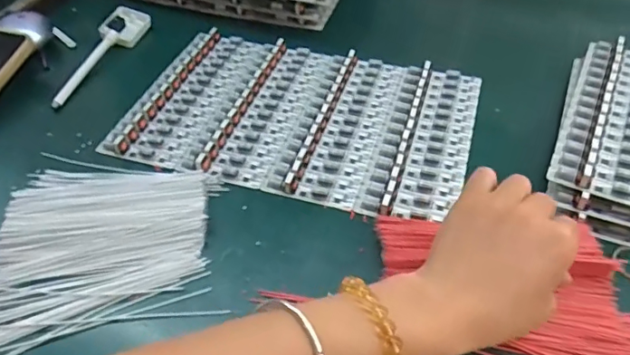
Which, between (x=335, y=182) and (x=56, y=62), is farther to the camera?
(x=56, y=62)

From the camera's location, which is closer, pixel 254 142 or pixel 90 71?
pixel 254 142

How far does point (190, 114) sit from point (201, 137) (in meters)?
0.03

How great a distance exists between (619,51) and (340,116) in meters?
0.25

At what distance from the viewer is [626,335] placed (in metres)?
0.31

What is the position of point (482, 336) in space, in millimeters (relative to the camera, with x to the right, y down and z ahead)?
(85, 81, 263)

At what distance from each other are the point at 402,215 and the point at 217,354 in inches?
7.54

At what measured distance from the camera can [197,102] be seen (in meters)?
0.46

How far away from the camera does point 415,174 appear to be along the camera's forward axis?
0.41 metres

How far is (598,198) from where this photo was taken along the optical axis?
0.36 metres

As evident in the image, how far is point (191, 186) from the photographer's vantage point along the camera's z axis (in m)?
0.39

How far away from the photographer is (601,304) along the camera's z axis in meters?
0.32

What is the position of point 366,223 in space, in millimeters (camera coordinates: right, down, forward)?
(37, 33, 374)

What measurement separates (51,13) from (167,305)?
34.9 centimetres

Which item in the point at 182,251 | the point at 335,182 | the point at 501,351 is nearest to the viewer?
the point at 501,351

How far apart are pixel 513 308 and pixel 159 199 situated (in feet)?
0.83

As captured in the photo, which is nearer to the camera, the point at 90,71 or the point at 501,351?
the point at 501,351

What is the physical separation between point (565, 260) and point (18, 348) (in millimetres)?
324

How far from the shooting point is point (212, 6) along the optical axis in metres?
0.56

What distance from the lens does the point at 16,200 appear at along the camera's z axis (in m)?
0.38

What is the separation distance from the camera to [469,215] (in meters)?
0.29

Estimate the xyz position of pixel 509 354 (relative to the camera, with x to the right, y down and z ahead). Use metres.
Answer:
(0.115, 0.105, 0.306)

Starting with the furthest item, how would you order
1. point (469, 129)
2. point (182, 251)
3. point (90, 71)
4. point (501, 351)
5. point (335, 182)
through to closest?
1. point (90, 71)
2. point (469, 129)
3. point (335, 182)
4. point (182, 251)
5. point (501, 351)
